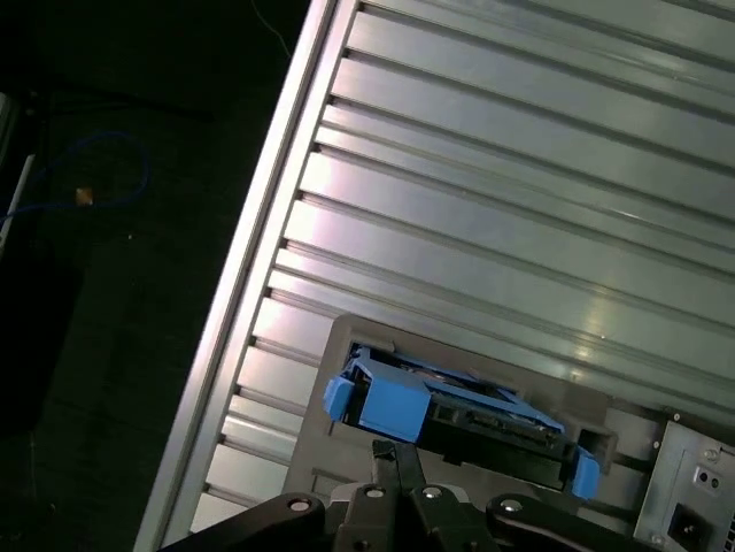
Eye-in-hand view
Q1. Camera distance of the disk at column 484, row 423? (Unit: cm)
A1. 19.6cm

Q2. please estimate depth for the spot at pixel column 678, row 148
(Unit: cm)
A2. 35.2cm

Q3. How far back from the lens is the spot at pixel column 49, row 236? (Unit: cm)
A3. 116.1cm

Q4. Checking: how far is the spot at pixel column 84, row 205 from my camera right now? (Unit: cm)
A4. 116.4cm

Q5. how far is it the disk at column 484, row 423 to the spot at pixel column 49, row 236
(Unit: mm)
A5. 1313mm

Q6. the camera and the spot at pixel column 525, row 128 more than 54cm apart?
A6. nope

